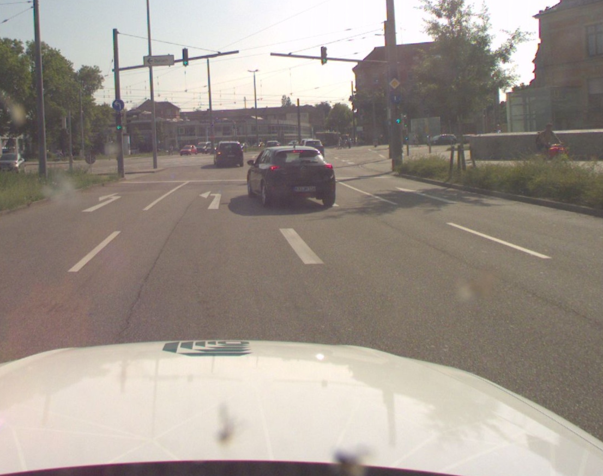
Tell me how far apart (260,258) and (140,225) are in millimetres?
3537

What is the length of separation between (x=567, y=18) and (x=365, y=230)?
43.6 metres

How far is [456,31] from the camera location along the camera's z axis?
61.1ft

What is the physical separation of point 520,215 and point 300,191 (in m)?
4.26

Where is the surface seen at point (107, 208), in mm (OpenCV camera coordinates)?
(-4697, -627, 12171)

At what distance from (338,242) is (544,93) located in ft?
112

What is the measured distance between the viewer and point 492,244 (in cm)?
850

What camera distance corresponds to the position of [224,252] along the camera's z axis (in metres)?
7.55

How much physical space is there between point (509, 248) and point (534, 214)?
3815mm

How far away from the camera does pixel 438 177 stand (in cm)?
2079

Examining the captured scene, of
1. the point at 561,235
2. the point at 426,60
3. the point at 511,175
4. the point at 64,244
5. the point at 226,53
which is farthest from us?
the point at 226,53

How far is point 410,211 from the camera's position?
1210 cm

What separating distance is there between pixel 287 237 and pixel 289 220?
179 cm

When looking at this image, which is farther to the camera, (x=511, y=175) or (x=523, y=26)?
(x=523, y=26)

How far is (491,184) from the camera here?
52.9 ft

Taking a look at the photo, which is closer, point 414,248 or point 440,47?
point 414,248

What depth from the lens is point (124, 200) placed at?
46.8ft

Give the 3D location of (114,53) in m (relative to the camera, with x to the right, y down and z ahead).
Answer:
(-9.09, -8.73, 23.55)

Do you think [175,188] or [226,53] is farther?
[226,53]

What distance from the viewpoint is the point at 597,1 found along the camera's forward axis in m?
42.3

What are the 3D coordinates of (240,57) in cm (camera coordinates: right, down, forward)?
(-349, -996, 2860)

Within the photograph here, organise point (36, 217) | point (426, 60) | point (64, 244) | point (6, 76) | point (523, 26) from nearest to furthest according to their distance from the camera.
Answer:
1. point (64, 244)
2. point (36, 217)
3. point (523, 26)
4. point (426, 60)
5. point (6, 76)

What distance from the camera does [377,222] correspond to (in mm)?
10335
